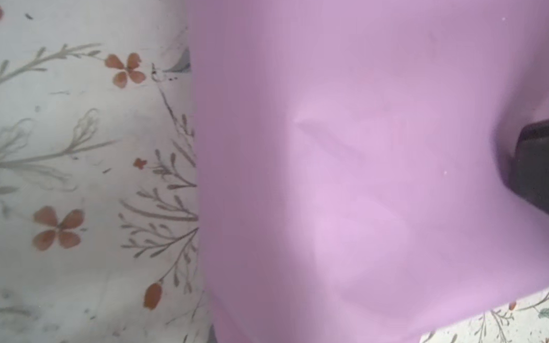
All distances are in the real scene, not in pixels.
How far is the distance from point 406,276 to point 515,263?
4.1cm

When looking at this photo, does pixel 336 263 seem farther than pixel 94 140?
No

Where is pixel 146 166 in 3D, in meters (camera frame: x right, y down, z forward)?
(-0.045, -0.002, 0.135)

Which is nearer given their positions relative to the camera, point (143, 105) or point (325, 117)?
point (325, 117)

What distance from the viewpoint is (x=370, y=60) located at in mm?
78

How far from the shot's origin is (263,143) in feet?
0.246

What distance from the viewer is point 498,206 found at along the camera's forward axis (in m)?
0.092

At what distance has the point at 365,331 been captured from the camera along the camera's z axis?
0.231 feet

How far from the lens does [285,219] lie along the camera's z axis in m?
0.072

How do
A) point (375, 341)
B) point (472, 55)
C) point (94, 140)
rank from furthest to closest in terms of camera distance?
1. point (94, 140)
2. point (472, 55)
3. point (375, 341)

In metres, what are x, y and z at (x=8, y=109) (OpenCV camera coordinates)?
(-0.081, -0.018, 0.123)

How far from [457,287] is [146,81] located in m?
0.122

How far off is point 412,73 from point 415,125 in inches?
0.47

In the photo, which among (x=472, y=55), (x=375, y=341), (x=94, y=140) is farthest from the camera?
(x=94, y=140)

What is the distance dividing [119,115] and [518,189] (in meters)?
0.133

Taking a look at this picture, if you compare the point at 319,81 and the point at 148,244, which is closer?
the point at 319,81

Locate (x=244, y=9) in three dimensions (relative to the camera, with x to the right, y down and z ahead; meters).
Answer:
(-0.006, -0.033, 0.079)

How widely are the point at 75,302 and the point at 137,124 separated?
5.8 centimetres

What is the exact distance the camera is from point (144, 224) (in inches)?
5.22

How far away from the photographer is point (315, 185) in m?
0.072

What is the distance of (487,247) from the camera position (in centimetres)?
8.7

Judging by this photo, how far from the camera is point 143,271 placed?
0.430ft

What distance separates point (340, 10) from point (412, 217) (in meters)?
0.047
